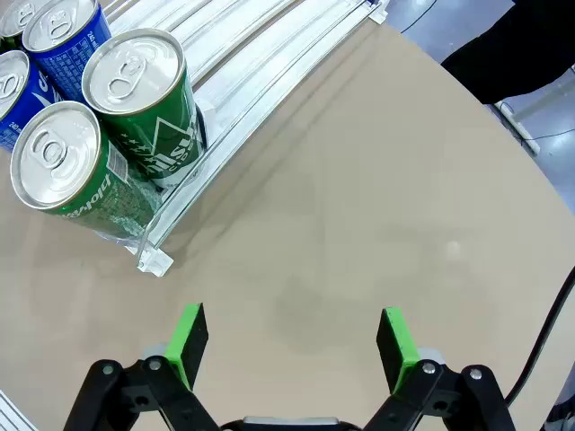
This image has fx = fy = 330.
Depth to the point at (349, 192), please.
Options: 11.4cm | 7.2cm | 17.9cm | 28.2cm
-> 28.2cm
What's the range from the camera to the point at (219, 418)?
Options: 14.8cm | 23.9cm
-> 23.9cm
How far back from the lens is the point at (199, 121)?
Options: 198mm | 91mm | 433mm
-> 198mm
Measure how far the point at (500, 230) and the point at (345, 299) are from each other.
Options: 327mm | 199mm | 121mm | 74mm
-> 199mm
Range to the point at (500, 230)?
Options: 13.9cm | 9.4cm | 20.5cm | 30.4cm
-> 30.4cm
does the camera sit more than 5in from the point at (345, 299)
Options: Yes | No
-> Yes
